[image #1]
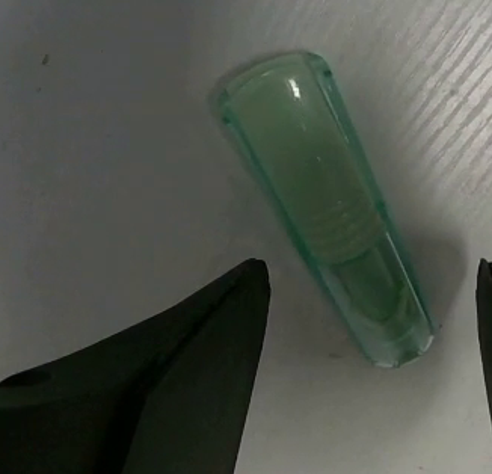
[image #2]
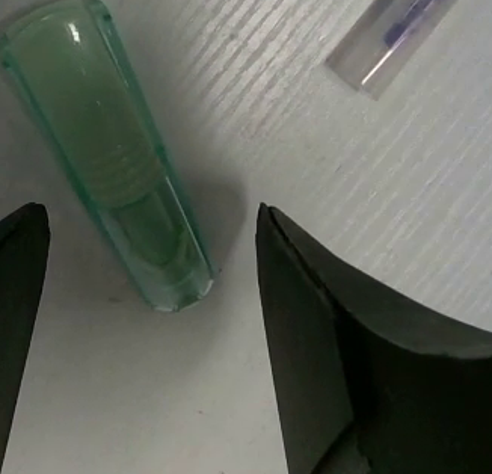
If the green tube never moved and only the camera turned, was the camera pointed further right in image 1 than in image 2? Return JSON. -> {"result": "no"}
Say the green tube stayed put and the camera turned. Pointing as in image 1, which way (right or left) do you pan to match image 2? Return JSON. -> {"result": "right"}
